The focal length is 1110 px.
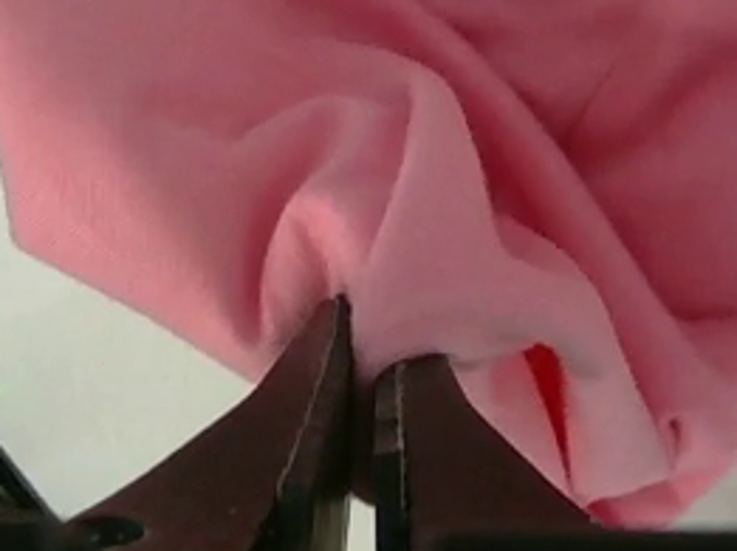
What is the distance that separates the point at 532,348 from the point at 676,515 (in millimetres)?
106

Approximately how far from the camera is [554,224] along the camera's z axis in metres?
0.226

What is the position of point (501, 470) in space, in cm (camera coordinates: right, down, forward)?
(1.1, 1.6, 9.0)

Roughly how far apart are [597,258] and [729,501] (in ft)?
0.253

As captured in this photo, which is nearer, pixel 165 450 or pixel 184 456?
pixel 184 456

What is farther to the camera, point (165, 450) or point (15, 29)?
point (165, 450)

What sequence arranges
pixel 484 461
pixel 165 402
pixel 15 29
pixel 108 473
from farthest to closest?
pixel 108 473, pixel 165 402, pixel 15 29, pixel 484 461

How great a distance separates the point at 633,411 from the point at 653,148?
59 millimetres

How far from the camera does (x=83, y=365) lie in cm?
49.3

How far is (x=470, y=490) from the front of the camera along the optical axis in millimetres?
85

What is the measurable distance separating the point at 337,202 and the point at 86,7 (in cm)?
7.0

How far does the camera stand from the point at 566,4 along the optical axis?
228mm

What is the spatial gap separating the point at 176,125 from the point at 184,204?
0.016m

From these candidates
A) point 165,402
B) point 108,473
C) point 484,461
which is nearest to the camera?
point 484,461

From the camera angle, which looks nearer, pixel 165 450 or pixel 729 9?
pixel 729 9

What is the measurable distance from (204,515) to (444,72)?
0.173 m

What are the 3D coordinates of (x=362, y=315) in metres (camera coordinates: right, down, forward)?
(-0.001, 0.005, 0.132)

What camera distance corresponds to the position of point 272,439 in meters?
0.097

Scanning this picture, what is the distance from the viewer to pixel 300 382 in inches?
4.42

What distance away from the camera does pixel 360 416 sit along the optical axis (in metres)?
0.103

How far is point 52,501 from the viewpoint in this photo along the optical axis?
0.583 m

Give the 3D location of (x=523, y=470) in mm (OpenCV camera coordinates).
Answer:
(13, 16, 90)

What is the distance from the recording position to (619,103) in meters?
0.226
